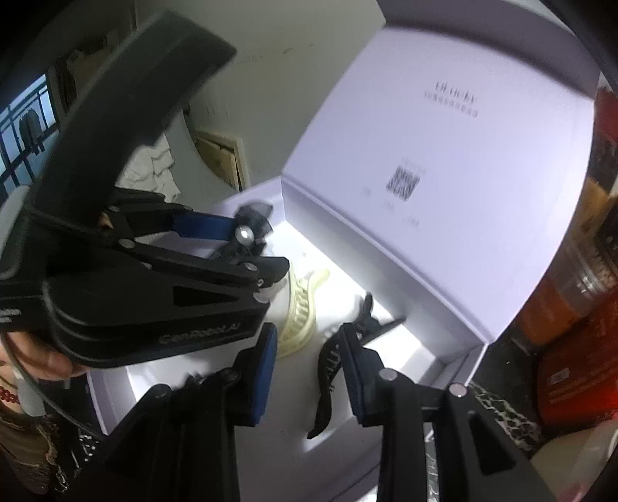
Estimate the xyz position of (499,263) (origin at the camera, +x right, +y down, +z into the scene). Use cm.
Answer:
(10.8, -0.2, 10.1)

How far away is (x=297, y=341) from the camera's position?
16.6cm

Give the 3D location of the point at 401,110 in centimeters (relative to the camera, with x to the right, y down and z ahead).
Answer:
(6.9, -11.4, 13.6)

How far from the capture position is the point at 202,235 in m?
0.159

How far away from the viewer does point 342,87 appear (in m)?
0.161

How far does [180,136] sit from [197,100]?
222 mm

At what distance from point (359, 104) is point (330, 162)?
2.21 inches

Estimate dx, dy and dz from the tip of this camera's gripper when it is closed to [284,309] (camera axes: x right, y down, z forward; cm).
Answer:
(-2.0, -0.2, 6.2)

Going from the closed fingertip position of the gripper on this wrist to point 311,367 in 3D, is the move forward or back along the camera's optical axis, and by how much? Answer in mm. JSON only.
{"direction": "forward", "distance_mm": 33}

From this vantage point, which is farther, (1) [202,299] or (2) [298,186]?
(2) [298,186]

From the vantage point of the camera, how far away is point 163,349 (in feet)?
0.207

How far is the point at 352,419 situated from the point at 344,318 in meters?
0.080

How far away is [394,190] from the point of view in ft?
0.474

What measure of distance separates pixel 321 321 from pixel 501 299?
0.433ft

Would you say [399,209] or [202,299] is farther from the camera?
[399,209]

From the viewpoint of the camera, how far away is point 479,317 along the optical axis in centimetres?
10.5

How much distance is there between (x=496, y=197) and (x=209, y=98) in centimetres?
89.4

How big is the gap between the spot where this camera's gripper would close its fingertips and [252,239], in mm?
70

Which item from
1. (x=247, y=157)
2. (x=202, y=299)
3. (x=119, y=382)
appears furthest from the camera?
(x=247, y=157)

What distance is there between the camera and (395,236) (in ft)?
0.470

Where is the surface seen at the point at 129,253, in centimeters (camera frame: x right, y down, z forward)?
(-6.8, -0.5, 7.2)

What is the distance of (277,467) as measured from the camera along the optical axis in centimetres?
11.7

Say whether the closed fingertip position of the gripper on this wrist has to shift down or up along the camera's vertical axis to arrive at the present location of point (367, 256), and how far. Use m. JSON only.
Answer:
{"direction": "up", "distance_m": 0.044}

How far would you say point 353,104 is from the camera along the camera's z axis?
0.157 m

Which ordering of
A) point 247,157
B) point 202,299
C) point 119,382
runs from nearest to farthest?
point 202,299
point 119,382
point 247,157

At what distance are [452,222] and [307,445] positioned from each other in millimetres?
170

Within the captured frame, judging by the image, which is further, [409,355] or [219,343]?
[409,355]
